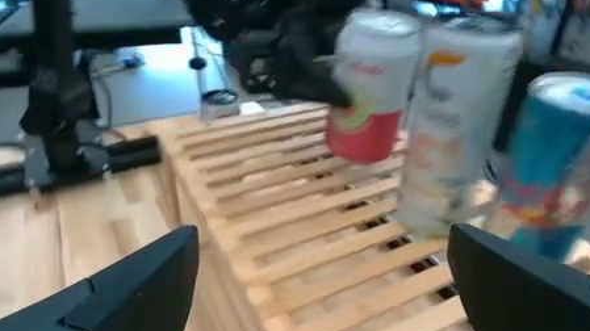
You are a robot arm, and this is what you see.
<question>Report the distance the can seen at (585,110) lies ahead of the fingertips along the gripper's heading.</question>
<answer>108 mm.</answer>
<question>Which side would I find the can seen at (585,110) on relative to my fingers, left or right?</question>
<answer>Pretty sure it's right.</answer>
